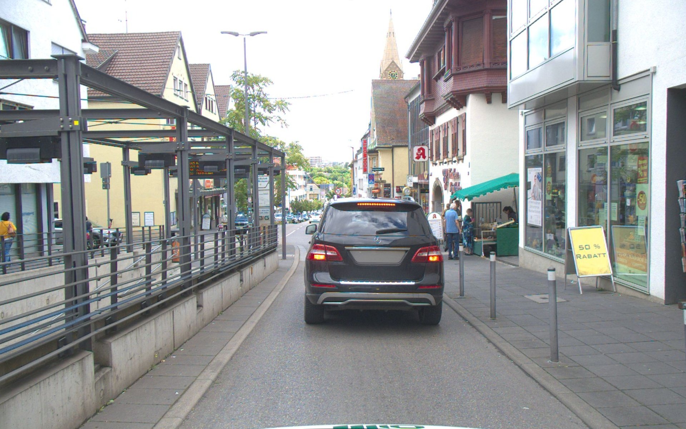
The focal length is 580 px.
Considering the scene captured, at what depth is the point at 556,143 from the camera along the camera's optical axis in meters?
13.0

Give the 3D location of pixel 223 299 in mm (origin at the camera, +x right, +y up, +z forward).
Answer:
(-1886, -1261, 8669)

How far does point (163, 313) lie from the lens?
19.7 ft

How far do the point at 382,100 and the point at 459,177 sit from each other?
3797cm

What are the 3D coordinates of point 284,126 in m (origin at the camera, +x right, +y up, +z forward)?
(-2.69, 3.37, 24.11)

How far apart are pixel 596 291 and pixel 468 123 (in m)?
12.2

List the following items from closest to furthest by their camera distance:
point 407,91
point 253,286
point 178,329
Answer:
point 178,329
point 253,286
point 407,91

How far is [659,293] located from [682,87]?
2986mm

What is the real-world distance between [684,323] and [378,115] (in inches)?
2067

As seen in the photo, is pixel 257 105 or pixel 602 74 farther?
pixel 257 105

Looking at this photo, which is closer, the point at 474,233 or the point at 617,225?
the point at 617,225

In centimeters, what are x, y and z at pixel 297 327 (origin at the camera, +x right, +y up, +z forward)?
(-70, -152, 790)

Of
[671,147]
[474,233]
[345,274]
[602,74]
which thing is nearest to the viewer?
[345,274]

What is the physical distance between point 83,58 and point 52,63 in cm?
22

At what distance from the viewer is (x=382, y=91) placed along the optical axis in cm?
6031

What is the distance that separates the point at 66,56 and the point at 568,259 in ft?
30.0

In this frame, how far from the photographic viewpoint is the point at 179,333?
6465 millimetres

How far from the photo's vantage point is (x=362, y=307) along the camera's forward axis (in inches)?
298

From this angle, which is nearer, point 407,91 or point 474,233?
point 474,233

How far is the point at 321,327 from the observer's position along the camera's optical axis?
7.52 metres

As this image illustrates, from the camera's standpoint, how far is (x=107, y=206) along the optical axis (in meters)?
37.9

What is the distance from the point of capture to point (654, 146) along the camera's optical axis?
29.4 feet

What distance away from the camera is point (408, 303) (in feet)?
24.0
